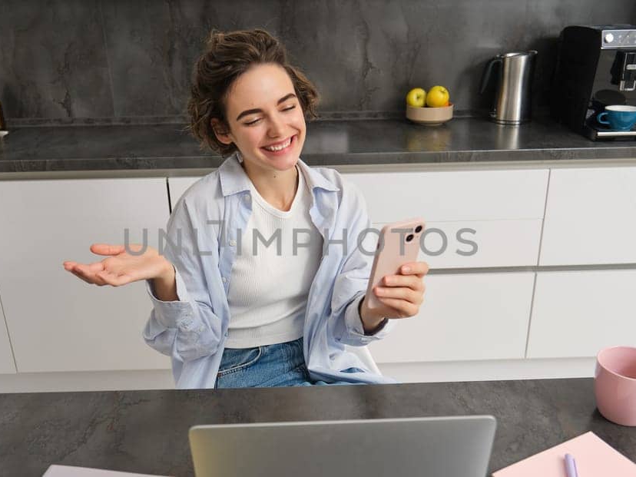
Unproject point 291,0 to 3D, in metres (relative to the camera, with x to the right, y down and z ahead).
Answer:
(-0.09, -0.79, 2.06)

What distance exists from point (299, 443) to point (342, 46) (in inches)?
71.8

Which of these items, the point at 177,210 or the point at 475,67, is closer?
the point at 177,210

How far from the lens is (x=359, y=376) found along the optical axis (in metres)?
1.08

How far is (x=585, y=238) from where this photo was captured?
72.1 inches

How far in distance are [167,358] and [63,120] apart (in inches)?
36.1

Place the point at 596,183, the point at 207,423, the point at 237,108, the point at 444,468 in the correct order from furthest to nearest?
1. the point at 596,183
2. the point at 237,108
3. the point at 207,423
4. the point at 444,468

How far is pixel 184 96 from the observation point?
2.15 meters

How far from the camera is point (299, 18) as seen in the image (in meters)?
2.09

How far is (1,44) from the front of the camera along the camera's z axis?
2058 mm

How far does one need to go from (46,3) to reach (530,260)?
5.70ft

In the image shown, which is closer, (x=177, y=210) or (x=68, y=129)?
(x=177, y=210)

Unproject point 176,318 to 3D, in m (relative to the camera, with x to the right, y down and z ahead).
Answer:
(-0.24, 0.13, 1.03)

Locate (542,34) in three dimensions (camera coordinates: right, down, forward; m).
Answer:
(0.76, -0.70, 2.15)

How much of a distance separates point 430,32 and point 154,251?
1585mm

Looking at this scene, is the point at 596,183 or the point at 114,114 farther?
the point at 114,114

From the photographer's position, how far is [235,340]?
1.20m

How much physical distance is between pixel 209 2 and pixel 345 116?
0.60 meters

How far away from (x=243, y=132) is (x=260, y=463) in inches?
25.6

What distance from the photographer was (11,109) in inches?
84.5

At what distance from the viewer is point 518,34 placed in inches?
84.5

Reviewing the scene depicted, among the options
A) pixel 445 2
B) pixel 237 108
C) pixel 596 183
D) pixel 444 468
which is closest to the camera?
pixel 444 468

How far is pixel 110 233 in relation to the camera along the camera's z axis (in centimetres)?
173
